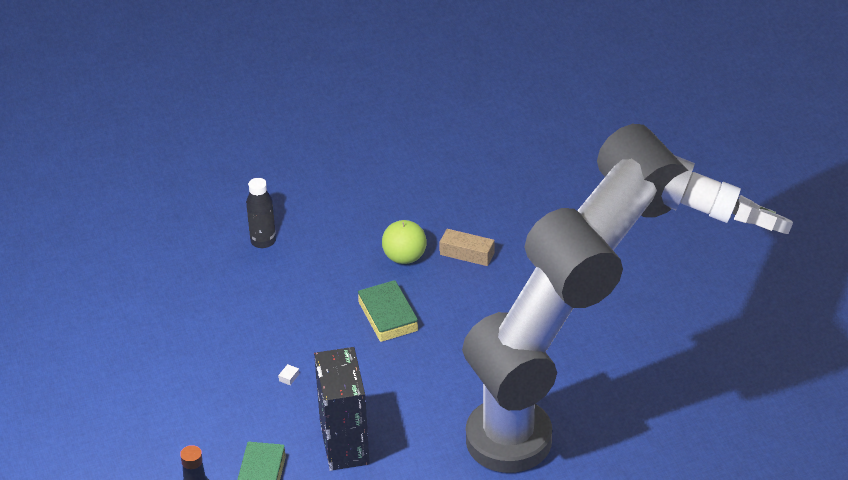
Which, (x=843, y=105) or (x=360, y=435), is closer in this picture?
(x=360, y=435)

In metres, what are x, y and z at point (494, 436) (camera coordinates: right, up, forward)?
(0.108, -0.302, 3.154)

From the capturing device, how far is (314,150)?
3.748 meters

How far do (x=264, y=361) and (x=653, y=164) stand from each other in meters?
0.721

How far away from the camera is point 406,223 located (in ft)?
11.452

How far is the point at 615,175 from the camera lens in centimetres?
312.3

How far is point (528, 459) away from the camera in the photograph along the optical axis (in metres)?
3.147

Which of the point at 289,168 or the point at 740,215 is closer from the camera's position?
the point at 740,215

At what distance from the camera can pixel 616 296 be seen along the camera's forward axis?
11.306 feet

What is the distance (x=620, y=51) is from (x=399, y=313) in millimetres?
849

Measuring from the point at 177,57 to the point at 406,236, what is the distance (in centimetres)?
75.1

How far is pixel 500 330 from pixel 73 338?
0.776 m

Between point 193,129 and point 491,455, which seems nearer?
point 491,455

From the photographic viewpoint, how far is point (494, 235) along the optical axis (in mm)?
3566

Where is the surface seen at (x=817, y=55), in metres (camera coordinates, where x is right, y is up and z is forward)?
(0.752, 0.353, 3.922)

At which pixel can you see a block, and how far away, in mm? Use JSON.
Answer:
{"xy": [288, 374], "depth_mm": 3311}

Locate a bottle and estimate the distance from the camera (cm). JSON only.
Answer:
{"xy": [260, 214], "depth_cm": 350.3}

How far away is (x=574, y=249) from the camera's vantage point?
2954 millimetres

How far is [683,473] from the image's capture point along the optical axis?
3.153m
